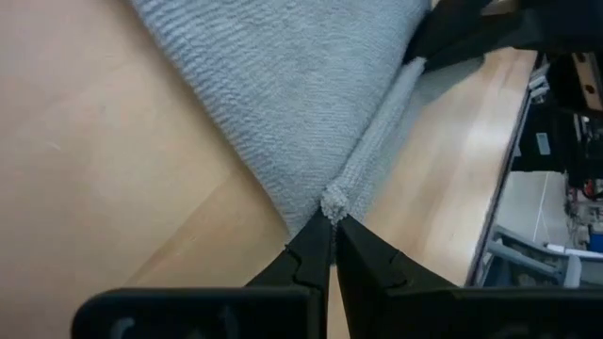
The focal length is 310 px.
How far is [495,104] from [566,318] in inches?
10.81

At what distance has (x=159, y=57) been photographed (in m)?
0.089

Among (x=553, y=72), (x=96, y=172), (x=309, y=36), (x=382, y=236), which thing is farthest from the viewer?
(x=553, y=72)

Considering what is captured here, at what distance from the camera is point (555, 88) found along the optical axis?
214mm

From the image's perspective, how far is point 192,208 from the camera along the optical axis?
0.094 meters

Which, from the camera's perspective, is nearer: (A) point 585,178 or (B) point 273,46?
(B) point 273,46

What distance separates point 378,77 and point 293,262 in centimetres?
11.1

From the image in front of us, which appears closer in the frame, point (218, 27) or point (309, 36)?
point (218, 27)

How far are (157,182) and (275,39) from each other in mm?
66

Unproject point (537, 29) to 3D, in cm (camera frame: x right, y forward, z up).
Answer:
(11.4, 14.7, 7.0)

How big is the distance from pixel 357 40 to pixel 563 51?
123mm

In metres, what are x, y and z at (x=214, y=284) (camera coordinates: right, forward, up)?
(-0.029, 0.098, -0.036)

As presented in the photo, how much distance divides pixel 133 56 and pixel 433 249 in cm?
18.6

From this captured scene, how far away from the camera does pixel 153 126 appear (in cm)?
8.7

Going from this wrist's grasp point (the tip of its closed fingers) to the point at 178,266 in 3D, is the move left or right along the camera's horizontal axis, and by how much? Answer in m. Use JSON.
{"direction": "left", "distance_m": 0.048}

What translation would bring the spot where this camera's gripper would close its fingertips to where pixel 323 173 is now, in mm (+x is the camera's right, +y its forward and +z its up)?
(-2, 15, 19)

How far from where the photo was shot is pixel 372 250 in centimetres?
7.5

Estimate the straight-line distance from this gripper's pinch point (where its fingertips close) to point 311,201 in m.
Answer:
0.015

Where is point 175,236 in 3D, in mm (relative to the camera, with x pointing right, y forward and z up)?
(-38, 91, -19)

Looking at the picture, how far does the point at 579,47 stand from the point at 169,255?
22.2 cm

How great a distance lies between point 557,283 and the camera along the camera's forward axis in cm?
108.3

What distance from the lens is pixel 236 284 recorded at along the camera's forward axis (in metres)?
0.104

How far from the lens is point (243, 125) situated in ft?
0.338

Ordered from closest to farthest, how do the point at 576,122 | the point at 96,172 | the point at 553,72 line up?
the point at 96,172 → the point at 553,72 → the point at 576,122

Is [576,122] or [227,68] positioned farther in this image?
[576,122]

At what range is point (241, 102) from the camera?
0.336 feet

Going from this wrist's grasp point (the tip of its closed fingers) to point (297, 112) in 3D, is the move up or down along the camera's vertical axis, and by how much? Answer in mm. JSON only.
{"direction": "up", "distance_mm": 42}
